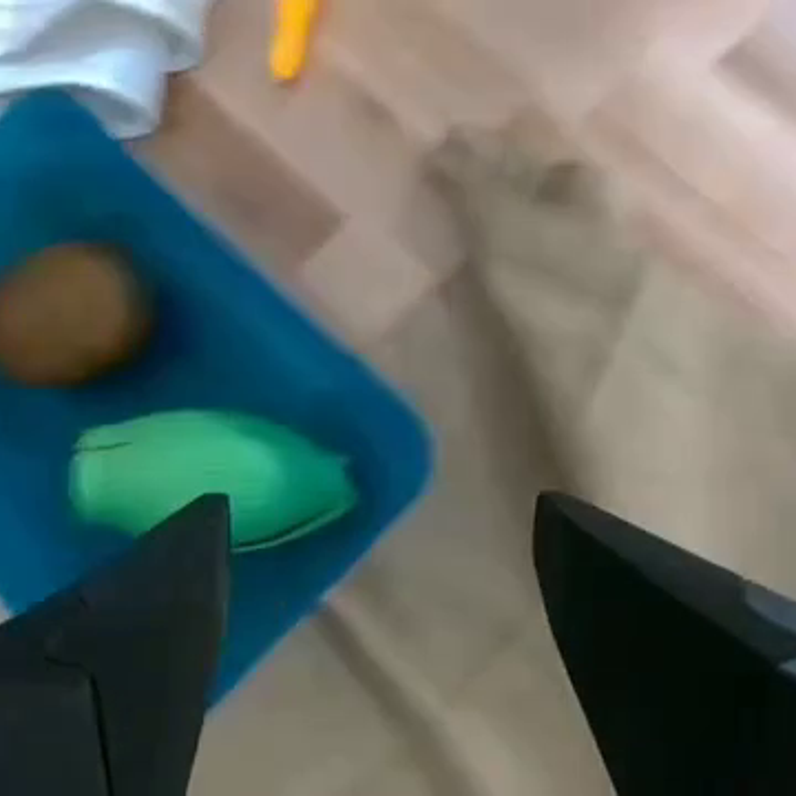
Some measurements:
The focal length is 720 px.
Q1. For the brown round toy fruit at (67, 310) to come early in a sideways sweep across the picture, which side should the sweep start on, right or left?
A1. left

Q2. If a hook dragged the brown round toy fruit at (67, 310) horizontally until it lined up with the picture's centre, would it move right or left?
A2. right

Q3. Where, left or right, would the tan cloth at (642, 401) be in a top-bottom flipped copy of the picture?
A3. right

